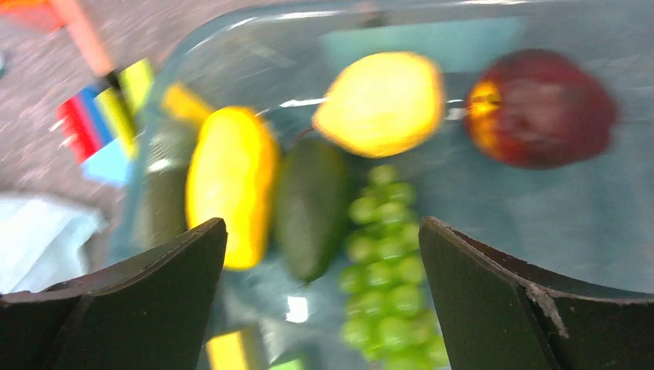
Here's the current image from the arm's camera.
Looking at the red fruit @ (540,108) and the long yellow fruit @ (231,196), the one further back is the long yellow fruit.
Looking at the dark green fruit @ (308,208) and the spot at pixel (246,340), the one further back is the spot at pixel (246,340).
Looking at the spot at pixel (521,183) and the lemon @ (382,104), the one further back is the spot at pixel (521,183).
